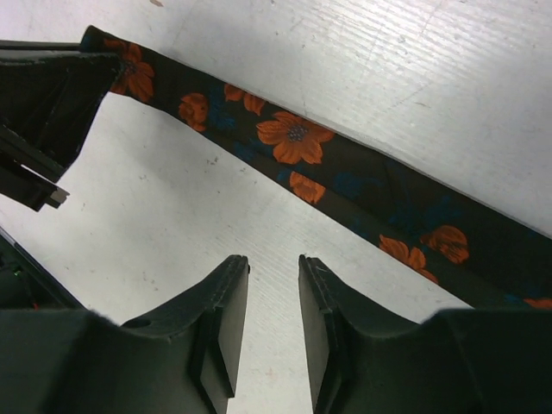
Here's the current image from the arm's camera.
Q: Please report the distance between the lens and the fabric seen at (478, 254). Tell me briefly.
A: 6.6 inches from the camera.
Q: Left or right of the claw is the fabric? Tell me briefly.
A: Right, no doubt.
